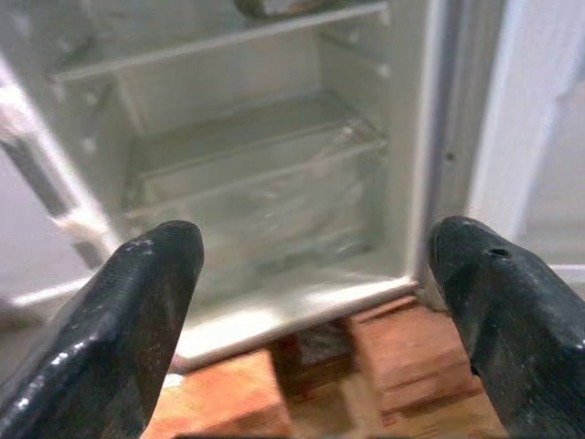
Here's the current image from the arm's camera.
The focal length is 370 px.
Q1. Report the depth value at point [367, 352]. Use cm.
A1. Close to 58.4cm.

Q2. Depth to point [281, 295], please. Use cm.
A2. Roughly 62.8cm.

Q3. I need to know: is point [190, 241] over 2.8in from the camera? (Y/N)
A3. Y

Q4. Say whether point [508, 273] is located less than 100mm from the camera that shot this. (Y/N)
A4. Y

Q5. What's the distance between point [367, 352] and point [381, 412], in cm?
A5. Best guess: 18.1cm.

